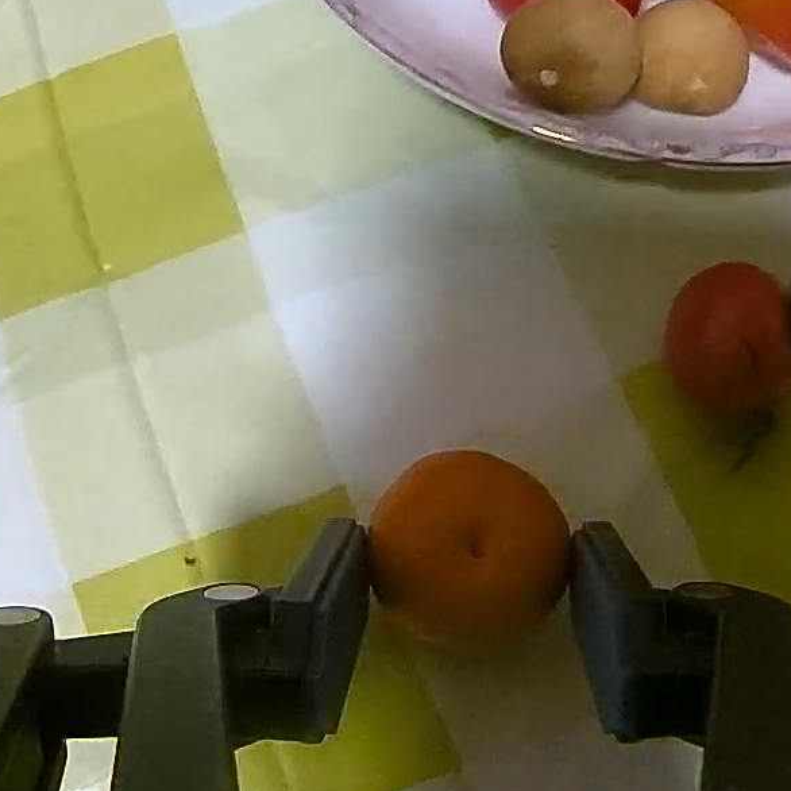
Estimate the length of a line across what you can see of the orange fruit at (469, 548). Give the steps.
Actual size ~ 2.9 cm
Endpoints: (469, 450), (469, 651)
Size in pixels = 651 - 450 = 201 px
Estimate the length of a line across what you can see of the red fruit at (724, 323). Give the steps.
Actual size ~ 2.9 cm
Endpoints: (710, 268), (750, 418)
Size in pixels = sqrt((750 - 710)**2 + (418 - 268)**2) = 155 px
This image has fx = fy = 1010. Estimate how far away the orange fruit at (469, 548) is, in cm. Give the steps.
Distance from the camera = focal length * actual size / size in pixels = 1010 * 2.9 / 201 = 14.6 cm
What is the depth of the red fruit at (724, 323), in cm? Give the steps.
Distance from the camera = focal length * actual size / size in pixels = 1010 * 2.9 / 155 = 18.9 cm
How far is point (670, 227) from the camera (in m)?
0.205
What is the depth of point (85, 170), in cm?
20.3
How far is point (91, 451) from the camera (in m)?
0.179
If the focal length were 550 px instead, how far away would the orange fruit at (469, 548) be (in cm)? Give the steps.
Distance from the camera = focal length * actual size / size in pixels = 550 * 2.9 / 201 = 7.9 cm
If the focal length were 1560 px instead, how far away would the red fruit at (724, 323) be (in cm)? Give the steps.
Distance from the camera = focal length * actual size / size in pixels = 1560 * 2.9 / 155 = 29.2 cm
